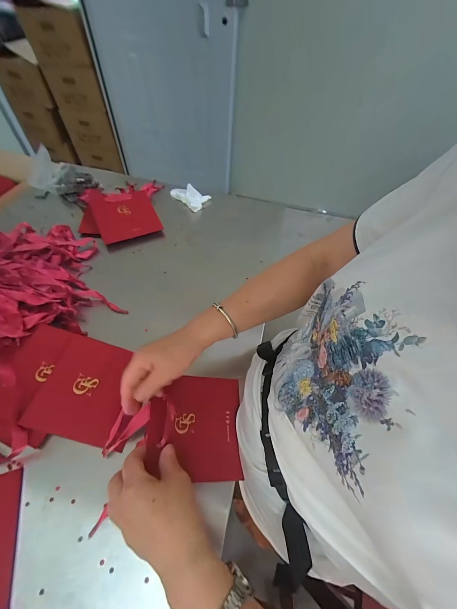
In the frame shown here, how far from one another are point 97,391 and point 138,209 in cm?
45.8

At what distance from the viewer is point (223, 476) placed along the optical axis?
346 mm

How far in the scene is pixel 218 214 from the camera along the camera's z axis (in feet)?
2.417

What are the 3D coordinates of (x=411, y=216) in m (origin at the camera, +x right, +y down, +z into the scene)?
(0.154, -0.074, 0.216)

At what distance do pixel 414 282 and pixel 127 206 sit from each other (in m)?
0.648

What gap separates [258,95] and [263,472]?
0.439m

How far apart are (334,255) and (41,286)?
0.491 m

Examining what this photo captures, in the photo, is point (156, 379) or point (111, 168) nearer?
point (156, 379)

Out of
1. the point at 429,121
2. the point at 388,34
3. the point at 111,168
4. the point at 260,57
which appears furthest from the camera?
the point at 111,168

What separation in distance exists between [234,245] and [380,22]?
0.407 m

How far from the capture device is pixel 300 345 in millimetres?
299

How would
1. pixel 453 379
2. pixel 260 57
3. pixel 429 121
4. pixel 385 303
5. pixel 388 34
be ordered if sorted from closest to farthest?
pixel 453 379 → pixel 385 303 → pixel 260 57 → pixel 388 34 → pixel 429 121

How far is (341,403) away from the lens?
0.673 ft

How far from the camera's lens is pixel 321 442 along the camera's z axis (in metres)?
0.198

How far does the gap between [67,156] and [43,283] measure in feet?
7.906

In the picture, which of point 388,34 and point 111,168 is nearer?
point 388,34

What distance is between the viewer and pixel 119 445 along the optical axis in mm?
359

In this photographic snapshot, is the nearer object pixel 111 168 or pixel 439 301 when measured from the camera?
pixel 439 301

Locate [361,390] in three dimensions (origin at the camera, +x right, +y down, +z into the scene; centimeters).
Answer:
(9.8, 6.3, 18.9)

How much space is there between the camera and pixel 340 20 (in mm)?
245

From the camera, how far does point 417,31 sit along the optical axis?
0.323 m

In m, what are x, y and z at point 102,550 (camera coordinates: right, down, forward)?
(-0.151, 0.294, 0.306)

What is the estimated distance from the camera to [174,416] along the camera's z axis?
14.43 inches
